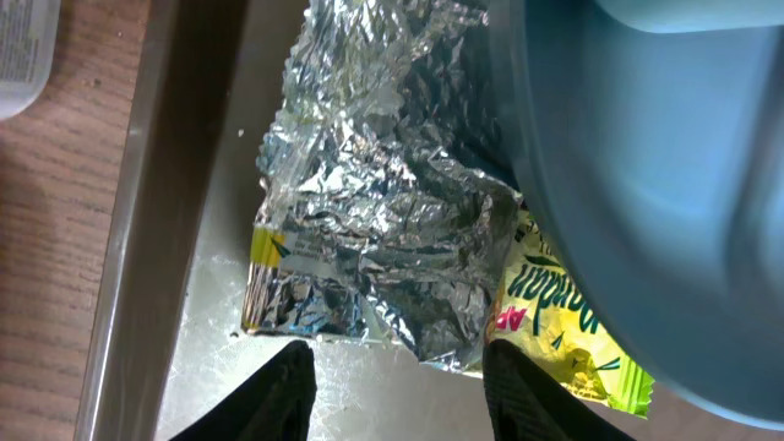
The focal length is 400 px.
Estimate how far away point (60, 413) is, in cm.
11.5
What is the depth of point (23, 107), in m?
0.09
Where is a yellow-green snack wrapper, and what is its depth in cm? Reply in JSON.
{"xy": [543, 317], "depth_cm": 12.1}
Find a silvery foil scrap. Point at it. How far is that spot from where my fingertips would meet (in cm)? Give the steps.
Where the fingertips would meet: at (391, 362), depth ~ 9.5 cm
Silvery foil scrap: at (387, 219), depth ~ 9.3 cm
Ahead = object depth - fingertip depth = 9.3 - 9.5 = -0.2 cm
Right of the fingertips ~ -0.1 cm
Down from the fingertips ~ -3.4 cm
Straight-line distance = sqrt(ahead**2 + right**2 + down**2) = sqrt((-0.2)**2 + (-0.1)**2 + (-3.4)**2) = 3.4 cm
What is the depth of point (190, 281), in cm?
11.0
